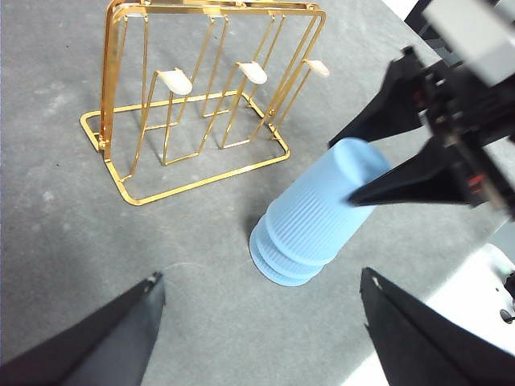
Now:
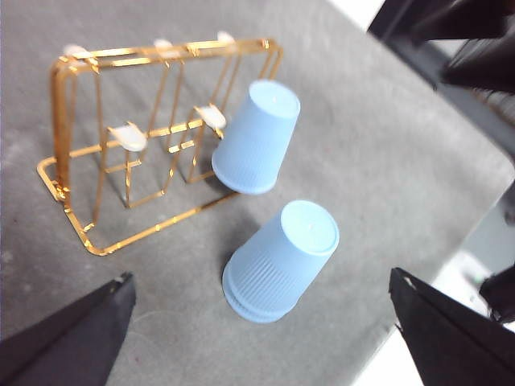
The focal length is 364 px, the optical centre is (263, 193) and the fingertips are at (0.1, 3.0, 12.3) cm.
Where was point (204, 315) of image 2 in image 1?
[231, 272]
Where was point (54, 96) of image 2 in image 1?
[106, 39]
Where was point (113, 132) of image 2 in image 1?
[161, 75]
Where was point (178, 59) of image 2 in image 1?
[223, 13]
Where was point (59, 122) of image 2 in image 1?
[108, 64]
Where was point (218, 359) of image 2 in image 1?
[242, 313]
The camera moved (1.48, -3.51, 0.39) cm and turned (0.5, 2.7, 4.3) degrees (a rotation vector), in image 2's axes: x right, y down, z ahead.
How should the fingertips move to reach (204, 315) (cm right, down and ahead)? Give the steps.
Same point in image 1: (231, 272)
Lens distortion: small
With the camera's turn undone = (231, 272) rotated by (-0.5, -2.7, -4.3) degrees = (220, 279)
Disparity in y = 279 - 315 = -36 px
Pixels from centre = 279 - 193 = 86 px
Depth = (focal length * move down - pixels from centre * move ahead) / disparity = (364 * (-3.51) - 86 * 0.39) / (-36) = (-1277.64 - 33.54) / (-36) = -1311.18 / (-36) = 36.4 cm
Right of the camera = (x - centre x) * depth / focal length = (204 - 263) * 36.4 / 364 = -5.9 cm
Down from the camera = (y - centre y) * depth / focal length = (315 - 193) * 36.4 / 364 = 12.2 cm
Offset = (right, down, depth) - fingertips = (-5.9, 12.2, 36.4) - (0.1, 3.0, 12.3) = (-6.0, 9.2, 24.1) cm
Between the fingers? no
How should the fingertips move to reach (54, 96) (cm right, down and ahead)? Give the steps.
Same point in image 1: (106, 39)
Lens distortion: small
With the camera's turn undone = (106, 39) rotated by (-0.5, -2.7, -4.3) degrees = (75, 52)
Disparity in y = 52 - 96 = -44 px
Pixels from centre = 52 - 193 = -141 px
Depth = (focal length * move down - pixels from centre * move ahead) / disparity = (364 * (-3.51) - (-141) * 0.39) / (-44) = (-1277.64 - (-54.99)) / (-44) = -1222.65 / (-44) = 27.8 cm
Right of the camera = (x - centre x) * depth / focal length = (54 - 263) * 27.8 / 364 = -16.0 cm
Down from the camera = (y - centre y) * depth / focal length = (96 - 193) * 27.8 / 364 = -7.4 cm
Offset = (right, down, depth) - fingertips = (-16.0, -7.4, 27.8) - (0.1, 3.0, 12.3) = (-16.1, -10.4, 15.5) cm
Between the fingers? no
